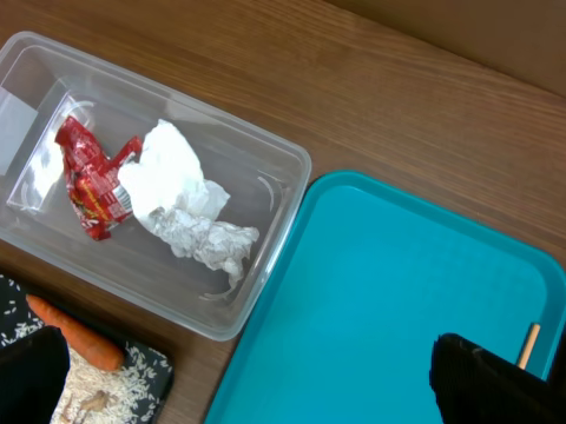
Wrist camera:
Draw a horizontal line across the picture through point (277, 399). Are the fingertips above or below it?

Above.

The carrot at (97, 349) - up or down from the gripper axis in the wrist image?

Down.

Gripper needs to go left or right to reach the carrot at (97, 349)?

Left.

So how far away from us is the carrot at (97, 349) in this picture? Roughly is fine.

40 cm.

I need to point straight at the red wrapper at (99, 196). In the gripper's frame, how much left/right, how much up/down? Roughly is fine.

Left 16 cm, down 9 cm.

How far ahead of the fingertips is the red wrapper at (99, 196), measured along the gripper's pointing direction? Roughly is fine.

30 cm.

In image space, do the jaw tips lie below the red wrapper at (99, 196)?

Yes.

